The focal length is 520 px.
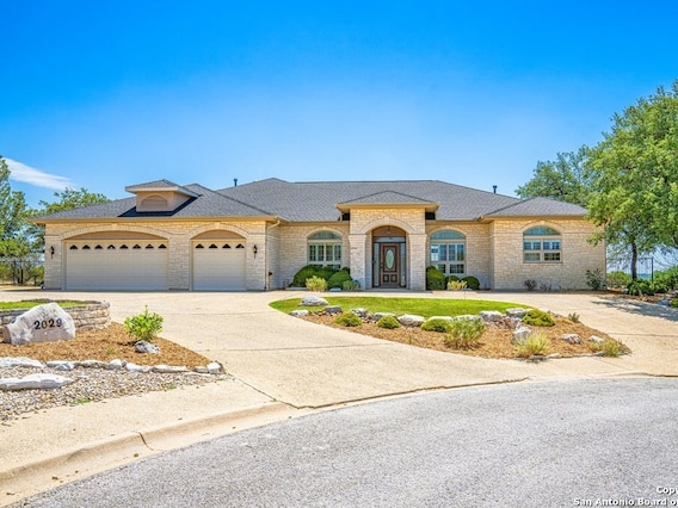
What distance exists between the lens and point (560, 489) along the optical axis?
405cm

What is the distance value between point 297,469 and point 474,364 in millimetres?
5813

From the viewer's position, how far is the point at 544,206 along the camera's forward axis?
25364 millimetres

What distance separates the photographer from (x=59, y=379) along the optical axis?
266 inches

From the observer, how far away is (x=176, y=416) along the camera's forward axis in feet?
19.3

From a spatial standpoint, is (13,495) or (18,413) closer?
(13,495)

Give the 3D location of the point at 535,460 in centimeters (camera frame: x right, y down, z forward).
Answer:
(179, 189, 466)

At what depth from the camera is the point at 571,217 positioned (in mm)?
24355

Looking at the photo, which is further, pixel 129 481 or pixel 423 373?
pixel 423 373

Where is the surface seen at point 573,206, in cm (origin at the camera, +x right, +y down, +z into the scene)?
(1167, -234, 2536)

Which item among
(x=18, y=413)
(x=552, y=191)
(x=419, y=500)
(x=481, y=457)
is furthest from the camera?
(x=552, y=191)

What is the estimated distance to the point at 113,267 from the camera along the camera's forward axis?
2571 centimetres

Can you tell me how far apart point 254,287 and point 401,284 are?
748 centimetres

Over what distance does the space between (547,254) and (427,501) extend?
75.5 feet

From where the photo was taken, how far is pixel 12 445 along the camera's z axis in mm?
4868

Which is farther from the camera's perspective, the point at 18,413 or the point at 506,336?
the point at 506,336

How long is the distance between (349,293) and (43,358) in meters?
14.9

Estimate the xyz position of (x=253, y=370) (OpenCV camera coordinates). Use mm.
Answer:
(-1395, 1908, 8495)

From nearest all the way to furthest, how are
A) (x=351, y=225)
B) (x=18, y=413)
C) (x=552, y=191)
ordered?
(x=18, y=413), (x=351, y=225), (x=552, y=191)

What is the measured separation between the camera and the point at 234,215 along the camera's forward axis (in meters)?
24.5

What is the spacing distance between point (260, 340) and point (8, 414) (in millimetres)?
5756

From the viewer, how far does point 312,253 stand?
88.2 ft

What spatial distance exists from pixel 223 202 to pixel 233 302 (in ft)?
31.1
